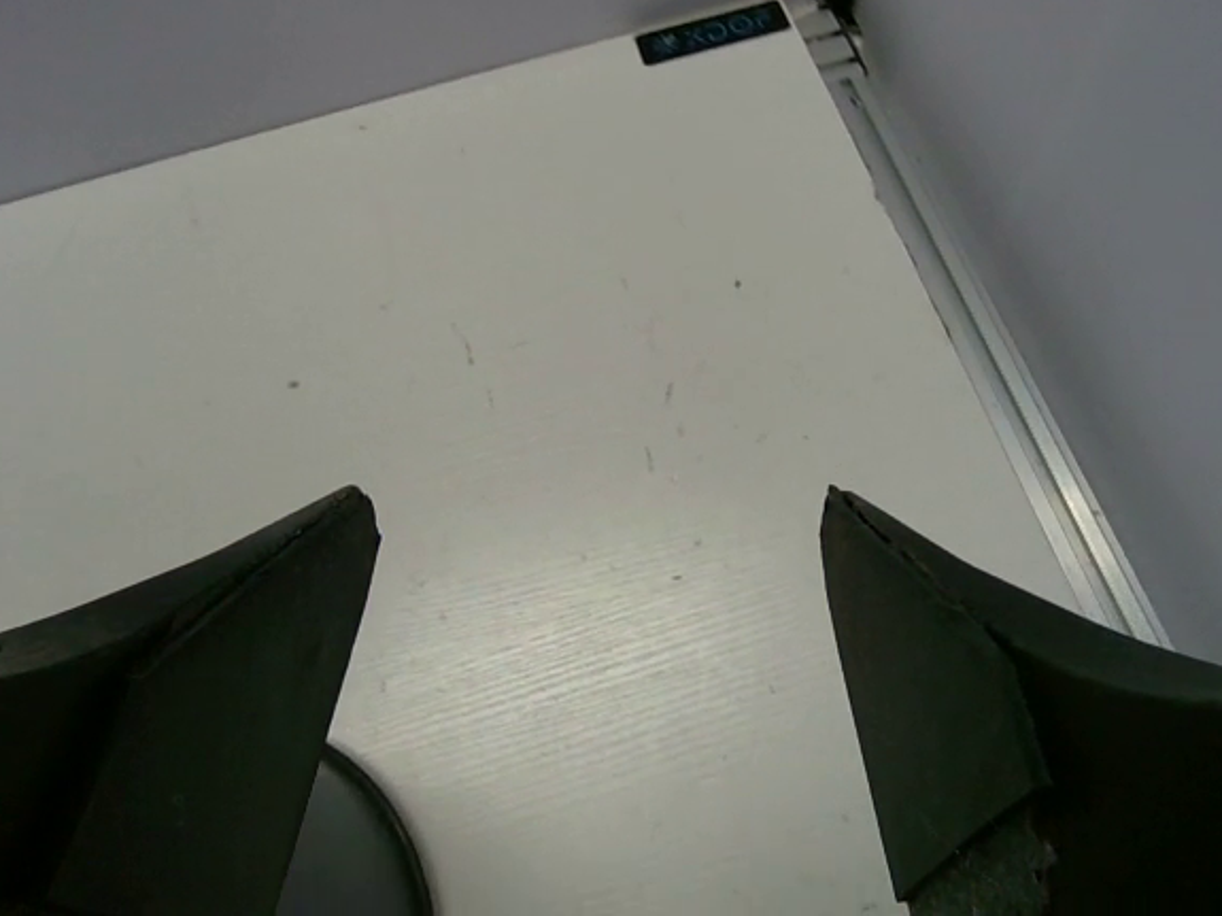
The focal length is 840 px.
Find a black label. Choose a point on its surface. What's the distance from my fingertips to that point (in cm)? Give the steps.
Where the fingertips would meet: at (596, 511), depth: about 14.9 cm
Black label: at (766, 18), depth: about 60.0 cm
Ahead = object depth - fingertip depth = 60.0 - 14.9 = 45.1 cm
Right of the fingertips: about 10.3 cm
Down from the fingertips: about -30.7 cm
Distance = sqrt(ahead^2 + right^2 + down^2) = sqrt(45.1^2 + 10.3^2 + (-30.7)^2) = 55.5 cm
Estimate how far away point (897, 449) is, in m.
0.46
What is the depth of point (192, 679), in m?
0.09
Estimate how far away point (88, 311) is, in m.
0.56
